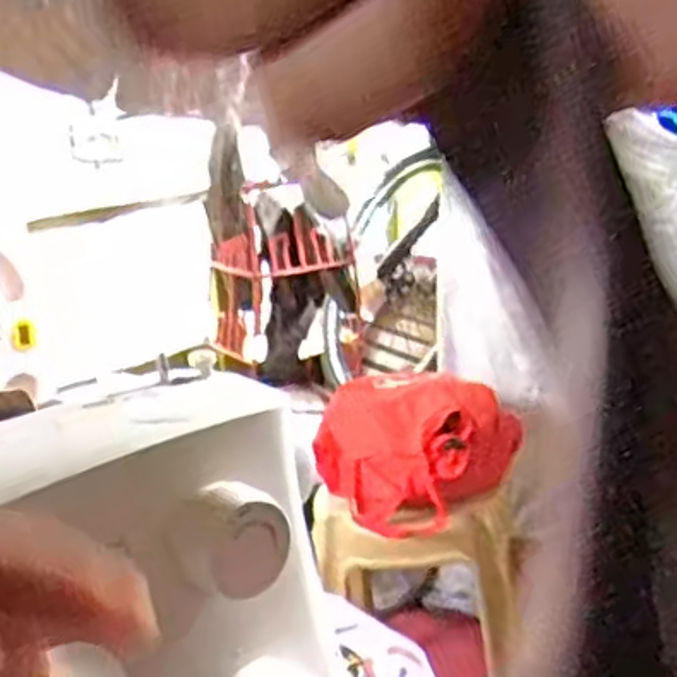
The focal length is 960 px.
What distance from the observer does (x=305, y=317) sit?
7.501 feet

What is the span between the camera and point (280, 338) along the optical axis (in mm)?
2318

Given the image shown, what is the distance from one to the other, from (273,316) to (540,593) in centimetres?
92.5

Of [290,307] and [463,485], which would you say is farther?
[290,307]

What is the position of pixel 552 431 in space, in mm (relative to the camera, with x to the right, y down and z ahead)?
(379, 164, 1710)

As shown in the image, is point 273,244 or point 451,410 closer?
point 451,410

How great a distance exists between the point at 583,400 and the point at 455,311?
28.8cm

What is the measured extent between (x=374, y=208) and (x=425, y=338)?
41.6 cm

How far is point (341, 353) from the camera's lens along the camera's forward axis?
2308 millimetres

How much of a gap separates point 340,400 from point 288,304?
0.737m

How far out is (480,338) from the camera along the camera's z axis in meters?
1.752

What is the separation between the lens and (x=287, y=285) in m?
2.237

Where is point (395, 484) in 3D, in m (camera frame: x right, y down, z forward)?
(0.082, 0.212, 1.408)

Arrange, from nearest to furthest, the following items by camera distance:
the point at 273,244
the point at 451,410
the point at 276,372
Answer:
1. the point at 451,410
2. the point at 273,244
3. the point at 276,372

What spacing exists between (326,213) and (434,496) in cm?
90.0

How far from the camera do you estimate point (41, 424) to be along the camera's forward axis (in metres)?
0.431

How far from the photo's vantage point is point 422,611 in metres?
1.981

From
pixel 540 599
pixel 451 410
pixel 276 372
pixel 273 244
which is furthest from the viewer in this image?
pixel 276 372

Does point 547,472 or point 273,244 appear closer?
point 547,472

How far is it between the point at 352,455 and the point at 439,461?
154 mm

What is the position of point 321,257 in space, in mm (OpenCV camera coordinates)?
(-38, -180, 2146)

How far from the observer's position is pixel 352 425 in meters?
1.500

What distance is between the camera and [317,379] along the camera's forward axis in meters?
2.367
